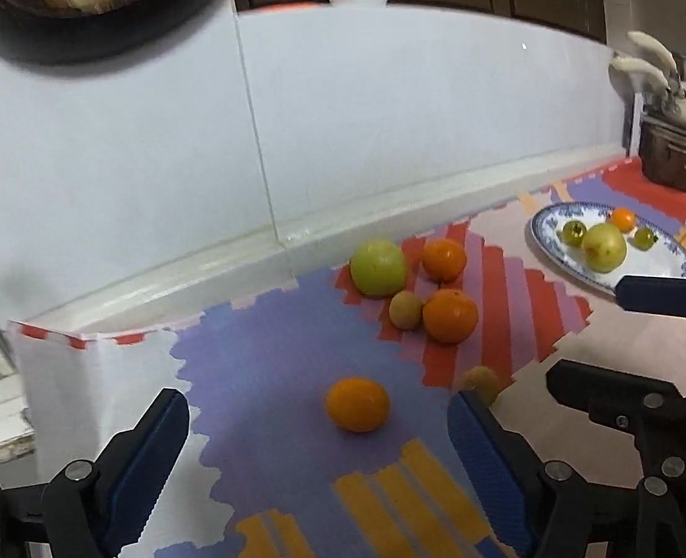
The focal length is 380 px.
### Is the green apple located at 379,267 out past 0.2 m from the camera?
Yes

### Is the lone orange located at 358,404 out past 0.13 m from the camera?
Yes

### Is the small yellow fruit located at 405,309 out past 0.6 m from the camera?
No

